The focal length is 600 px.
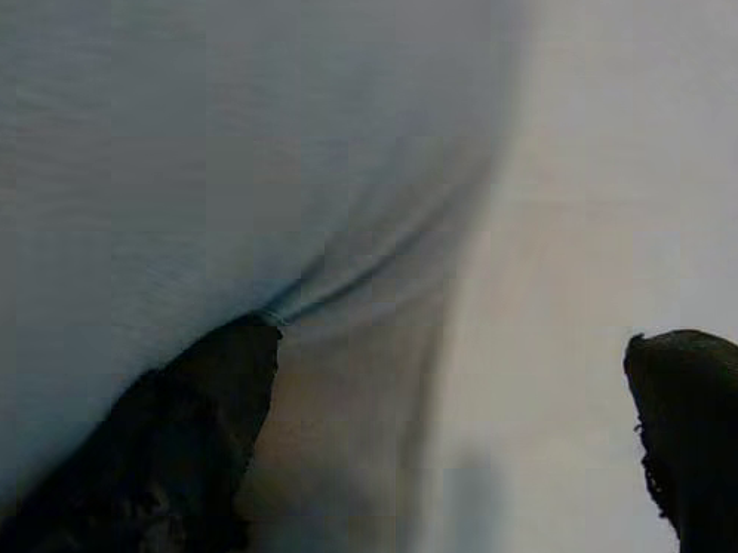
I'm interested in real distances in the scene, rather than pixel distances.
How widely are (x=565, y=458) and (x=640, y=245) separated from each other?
103 millimetres

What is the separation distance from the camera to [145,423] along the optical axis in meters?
0.068

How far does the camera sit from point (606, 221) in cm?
24.6

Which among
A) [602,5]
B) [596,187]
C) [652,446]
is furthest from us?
[602,5]

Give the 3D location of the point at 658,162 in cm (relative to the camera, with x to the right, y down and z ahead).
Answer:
(13.3, -5.2, 27.3)

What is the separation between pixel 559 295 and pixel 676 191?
94 millimetres

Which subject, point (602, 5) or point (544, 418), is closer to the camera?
point (544, 418)

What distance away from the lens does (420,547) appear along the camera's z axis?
166 millimetres

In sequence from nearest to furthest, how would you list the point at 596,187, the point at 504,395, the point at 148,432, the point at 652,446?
1. the point at 148,432
2. the point at 652,446
3. the point at 504,395
4. the point at 596,187

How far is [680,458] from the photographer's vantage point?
0.081 m

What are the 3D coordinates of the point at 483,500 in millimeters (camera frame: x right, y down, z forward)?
(34, 67, 178)

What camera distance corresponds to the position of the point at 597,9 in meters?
0.314

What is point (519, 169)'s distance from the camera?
9.51 inches

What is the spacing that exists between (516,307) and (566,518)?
0.233ft

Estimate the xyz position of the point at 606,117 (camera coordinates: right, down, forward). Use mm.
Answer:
(110, -73, 277)

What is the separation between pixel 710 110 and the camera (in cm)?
30.4

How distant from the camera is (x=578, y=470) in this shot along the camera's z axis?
191 millimetres

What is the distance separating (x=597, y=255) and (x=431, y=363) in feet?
0.297

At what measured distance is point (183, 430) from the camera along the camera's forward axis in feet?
0.230

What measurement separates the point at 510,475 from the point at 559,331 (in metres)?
0.057

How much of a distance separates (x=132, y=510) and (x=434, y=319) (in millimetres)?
143

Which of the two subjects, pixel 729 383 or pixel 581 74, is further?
pixel 581 74

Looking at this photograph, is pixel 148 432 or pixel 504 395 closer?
pixel 148 432
